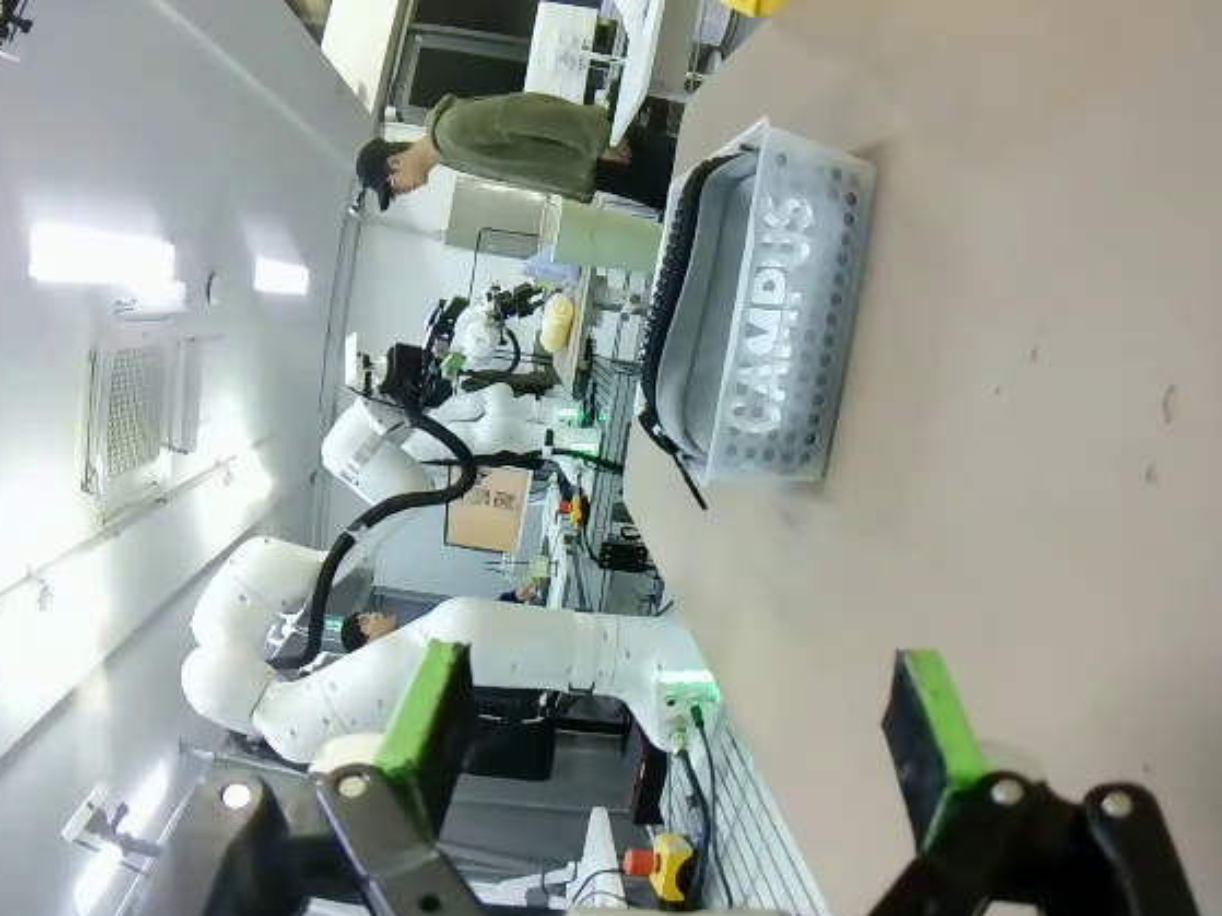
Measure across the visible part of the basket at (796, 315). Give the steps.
Actual size ≈ 20.5 cm
Edge pixels: (721, 480), (787, 132)
Apparent size = √((787 - 721)² + (480 - 132)²) = 354 px
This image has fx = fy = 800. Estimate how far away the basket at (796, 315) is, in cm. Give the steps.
Depth = focal length × actual size / apparent size = 800 × 20.5 / 354 = 46.3 cm
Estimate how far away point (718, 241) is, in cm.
48.3
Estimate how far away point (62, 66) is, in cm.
265.0
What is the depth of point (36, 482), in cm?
281.2
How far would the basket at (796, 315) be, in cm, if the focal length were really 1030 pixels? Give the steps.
Depth = focal length × actual size / apparent size = 1030 × 20.5 / 354 = 59.6 cm
